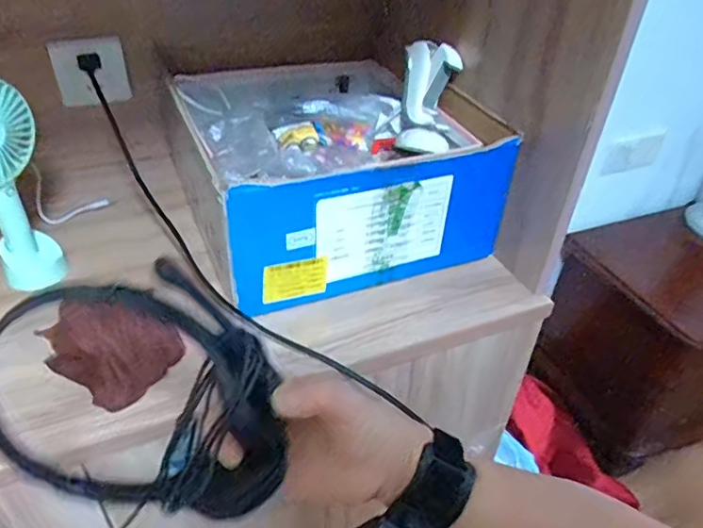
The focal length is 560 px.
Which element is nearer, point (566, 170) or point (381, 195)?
point (381, 195)

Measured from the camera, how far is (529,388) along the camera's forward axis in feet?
4.018

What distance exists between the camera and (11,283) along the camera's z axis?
0.588 metres

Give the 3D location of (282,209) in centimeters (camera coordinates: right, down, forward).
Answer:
(-6.3, -5.0, 51.3)

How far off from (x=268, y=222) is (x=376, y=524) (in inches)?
11.11

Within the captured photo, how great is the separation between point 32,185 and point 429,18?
1.690ft

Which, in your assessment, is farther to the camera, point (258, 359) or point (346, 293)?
point (346, 293)

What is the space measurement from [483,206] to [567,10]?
0.684 feet

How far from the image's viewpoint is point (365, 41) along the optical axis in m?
0.789

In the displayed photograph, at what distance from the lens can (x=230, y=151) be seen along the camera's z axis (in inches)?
20.89

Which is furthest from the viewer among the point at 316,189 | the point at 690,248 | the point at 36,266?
the point at 690,248

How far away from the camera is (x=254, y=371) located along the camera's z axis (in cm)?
28.5

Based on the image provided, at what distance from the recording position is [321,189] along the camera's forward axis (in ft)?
1.673

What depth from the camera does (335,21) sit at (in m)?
0.808

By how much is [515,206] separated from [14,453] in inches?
23.73

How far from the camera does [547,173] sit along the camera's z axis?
0.643 m

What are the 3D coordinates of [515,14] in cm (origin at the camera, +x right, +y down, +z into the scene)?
(15.9, -24.1, 54.3)

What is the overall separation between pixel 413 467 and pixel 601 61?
357 millimetres

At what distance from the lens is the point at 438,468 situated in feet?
1.125

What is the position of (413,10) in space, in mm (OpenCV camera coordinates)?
(74, -303, 672)

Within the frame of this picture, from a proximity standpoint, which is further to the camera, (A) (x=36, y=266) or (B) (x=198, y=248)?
(B) (x=198, y=248)

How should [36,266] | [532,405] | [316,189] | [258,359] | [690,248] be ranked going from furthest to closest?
[690,248]
[532,405]
[36,266]
[316,189]
[258,359]

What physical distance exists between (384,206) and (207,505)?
1.103 ft
